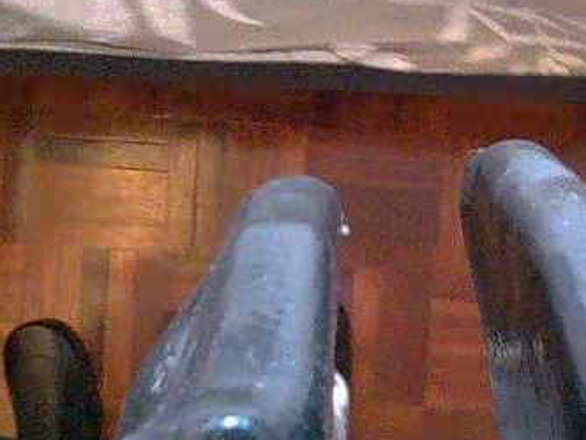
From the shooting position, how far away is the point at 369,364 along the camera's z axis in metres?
0.686

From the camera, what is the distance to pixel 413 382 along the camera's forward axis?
0.681 metres

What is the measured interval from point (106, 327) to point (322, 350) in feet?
2.248

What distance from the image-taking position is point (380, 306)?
683 mm

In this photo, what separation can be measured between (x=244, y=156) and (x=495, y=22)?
13.40 inches

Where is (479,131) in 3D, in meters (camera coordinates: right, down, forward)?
(0.179, -0.085, 0.669)

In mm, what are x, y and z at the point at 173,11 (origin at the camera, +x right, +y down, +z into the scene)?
(-67, -119, 424)

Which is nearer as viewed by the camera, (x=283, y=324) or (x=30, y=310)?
(x=283, y=324)

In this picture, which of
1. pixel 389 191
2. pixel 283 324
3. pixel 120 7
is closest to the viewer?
pixel 283 324

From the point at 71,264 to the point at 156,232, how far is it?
89mm

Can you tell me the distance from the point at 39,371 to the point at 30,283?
3.70 inches

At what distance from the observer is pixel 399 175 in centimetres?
67.8

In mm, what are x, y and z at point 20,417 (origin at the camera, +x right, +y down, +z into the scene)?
(-249, 184, 672)

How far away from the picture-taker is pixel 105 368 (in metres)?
0.717

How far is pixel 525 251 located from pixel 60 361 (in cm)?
67.0

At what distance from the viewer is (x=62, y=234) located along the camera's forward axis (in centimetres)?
71.8

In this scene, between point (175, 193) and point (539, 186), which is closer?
point (539, 186)

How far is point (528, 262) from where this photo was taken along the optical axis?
68mm

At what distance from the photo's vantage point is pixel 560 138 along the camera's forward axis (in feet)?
2.181

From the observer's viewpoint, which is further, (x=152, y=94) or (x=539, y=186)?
(x=152, y=94)

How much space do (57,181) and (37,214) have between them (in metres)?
0.038

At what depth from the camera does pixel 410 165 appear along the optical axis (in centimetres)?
67.7

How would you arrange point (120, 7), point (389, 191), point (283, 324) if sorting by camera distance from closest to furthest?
point (283, 324), point (120, 7), point (389, 191)
